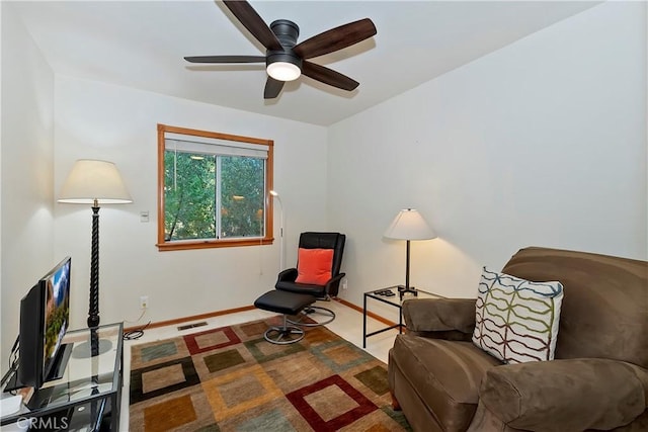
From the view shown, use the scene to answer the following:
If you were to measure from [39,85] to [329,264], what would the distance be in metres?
3.04

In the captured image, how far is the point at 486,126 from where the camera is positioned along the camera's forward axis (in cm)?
239

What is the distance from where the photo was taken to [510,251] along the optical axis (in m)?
2.25

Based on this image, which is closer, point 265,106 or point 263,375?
point 263,375

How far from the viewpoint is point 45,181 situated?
8.13 feet

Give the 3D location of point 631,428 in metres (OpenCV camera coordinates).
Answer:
(1.20, 0.83, 1.17)

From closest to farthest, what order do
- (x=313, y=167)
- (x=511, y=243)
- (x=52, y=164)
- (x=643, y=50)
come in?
(x=643, y=50), (x=511, y=243), (x=52, y=164), (x=313, y=167)

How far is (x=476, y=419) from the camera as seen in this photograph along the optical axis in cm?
124

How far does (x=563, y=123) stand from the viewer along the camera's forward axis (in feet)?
6.42

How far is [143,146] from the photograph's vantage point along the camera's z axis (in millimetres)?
3109

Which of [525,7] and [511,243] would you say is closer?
[525,7]

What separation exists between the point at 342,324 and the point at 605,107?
2806 mm

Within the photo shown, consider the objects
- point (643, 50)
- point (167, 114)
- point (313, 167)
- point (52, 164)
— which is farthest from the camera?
point (313, 167)

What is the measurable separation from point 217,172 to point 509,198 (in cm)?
303

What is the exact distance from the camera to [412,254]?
3021mm

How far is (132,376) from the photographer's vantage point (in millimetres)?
2252

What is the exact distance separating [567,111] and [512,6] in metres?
0.75

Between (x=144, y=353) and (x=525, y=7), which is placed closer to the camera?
(x=525, y=7)

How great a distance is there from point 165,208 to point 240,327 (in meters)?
1.53

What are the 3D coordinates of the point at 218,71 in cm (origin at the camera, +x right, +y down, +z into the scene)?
(-94, -128, 265)

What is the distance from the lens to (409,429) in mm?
1717

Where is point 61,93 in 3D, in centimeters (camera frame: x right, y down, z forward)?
(-239, -111, 272)

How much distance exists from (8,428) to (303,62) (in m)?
2.36
